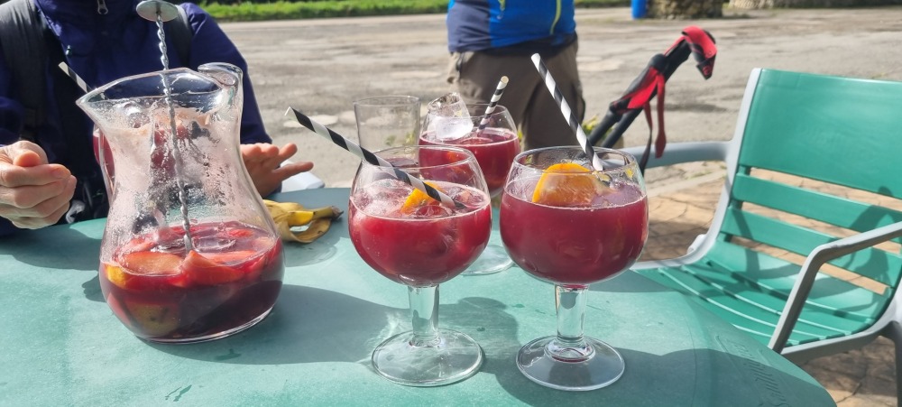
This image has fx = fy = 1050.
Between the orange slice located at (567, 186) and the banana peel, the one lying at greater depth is the banana peel.
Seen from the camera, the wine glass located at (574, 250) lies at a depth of 79.0 cm.
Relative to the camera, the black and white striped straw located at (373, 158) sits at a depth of 79.3 cm.
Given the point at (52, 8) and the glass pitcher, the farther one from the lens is the point at (52, 8).
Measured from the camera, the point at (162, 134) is 82.1 cm away.
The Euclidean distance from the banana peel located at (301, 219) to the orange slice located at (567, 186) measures 37.1 cm.
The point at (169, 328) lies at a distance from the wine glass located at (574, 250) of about 32.2 cm.
